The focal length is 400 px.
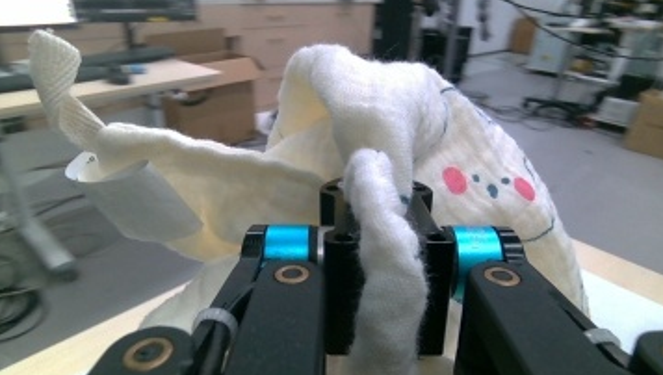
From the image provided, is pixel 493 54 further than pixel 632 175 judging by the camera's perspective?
Yes

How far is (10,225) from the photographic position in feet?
5.660

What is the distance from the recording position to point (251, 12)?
2.713 m

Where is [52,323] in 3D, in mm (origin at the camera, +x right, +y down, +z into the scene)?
(-889, 435, 1271)

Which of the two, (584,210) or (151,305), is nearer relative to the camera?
(151,305)

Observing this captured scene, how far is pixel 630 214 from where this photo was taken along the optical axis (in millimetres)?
1910

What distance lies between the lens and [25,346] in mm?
1196

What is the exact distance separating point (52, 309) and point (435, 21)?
3.759m

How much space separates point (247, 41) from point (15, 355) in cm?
220.7

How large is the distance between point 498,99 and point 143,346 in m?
4.044

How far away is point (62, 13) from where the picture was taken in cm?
141.8

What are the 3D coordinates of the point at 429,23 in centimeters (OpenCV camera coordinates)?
(95.4, -159.6, 392.1)

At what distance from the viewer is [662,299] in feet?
1.608

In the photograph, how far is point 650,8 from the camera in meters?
3.258

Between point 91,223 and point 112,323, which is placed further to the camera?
point 91,223

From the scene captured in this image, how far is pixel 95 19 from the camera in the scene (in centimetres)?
148.2

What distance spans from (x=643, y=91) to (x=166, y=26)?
3.339 meters
